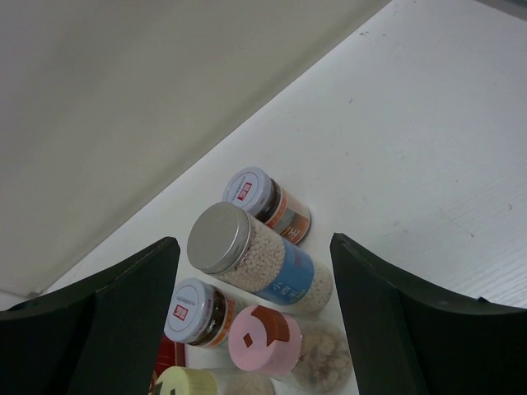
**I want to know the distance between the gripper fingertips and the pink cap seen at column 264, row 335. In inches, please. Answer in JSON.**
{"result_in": 4}

